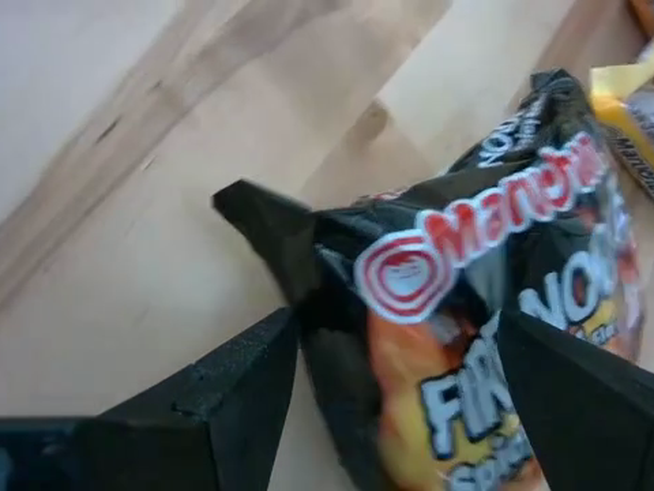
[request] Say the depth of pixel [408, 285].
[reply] around 9.5 cm
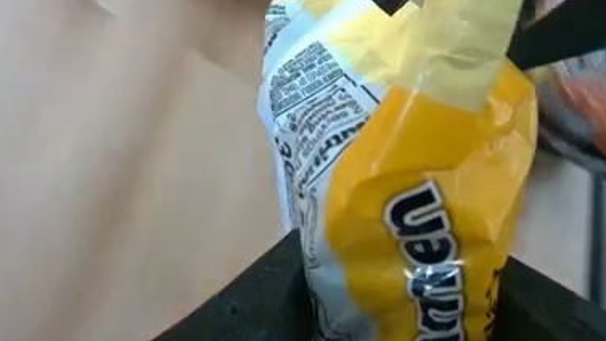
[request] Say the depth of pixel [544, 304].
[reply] around 7.0 cm
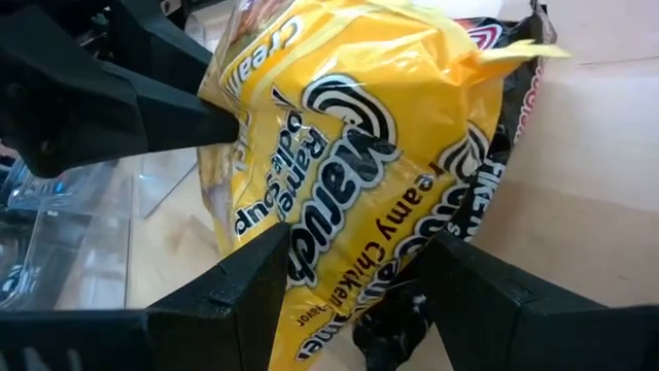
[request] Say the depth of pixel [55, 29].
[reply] around 11.8 cm
